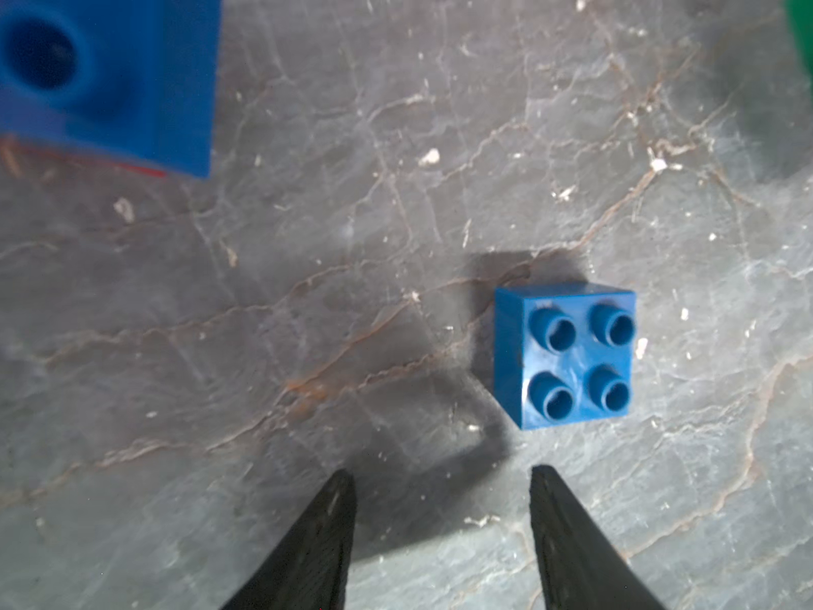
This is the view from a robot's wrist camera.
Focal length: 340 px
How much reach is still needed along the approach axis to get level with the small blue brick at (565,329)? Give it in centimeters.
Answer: 1.1cm
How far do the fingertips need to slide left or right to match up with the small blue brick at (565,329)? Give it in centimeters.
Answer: right by 3.2cm
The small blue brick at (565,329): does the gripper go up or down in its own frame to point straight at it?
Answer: up
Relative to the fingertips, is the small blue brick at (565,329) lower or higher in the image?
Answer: higher
